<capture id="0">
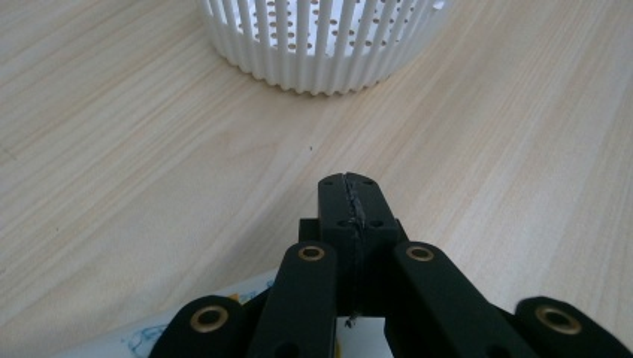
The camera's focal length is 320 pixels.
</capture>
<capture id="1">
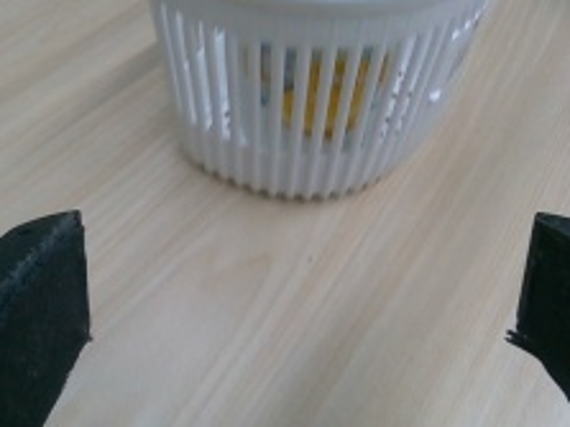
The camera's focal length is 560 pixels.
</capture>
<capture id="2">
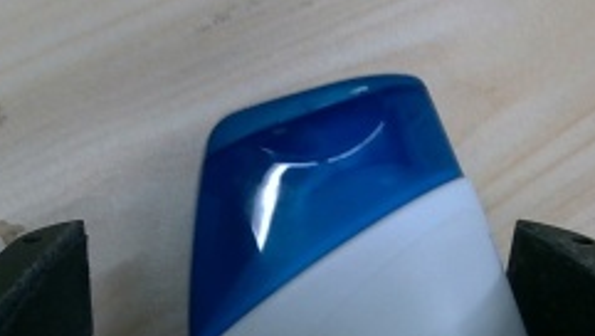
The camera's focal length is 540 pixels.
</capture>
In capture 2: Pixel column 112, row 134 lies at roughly 12 centimetres from the camera.
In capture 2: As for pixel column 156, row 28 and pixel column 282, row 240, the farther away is pixel column 156, row 28.
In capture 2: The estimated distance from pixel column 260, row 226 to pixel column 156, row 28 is 6 centimetres.
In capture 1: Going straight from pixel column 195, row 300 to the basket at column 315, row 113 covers 8 centimetres.
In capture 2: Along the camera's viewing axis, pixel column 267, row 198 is 9 centimetres out.
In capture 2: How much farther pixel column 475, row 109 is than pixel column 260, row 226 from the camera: 4 centimetres.
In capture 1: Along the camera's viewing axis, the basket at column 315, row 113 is 20 centimetres out.
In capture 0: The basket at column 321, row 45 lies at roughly 13 centimetres from the camera.
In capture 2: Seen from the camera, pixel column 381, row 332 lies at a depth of 8 centimetres.
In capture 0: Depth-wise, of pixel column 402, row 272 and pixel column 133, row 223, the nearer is pixel column 402, row 272.
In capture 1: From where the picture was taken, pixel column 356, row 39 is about 18 centimetres away.
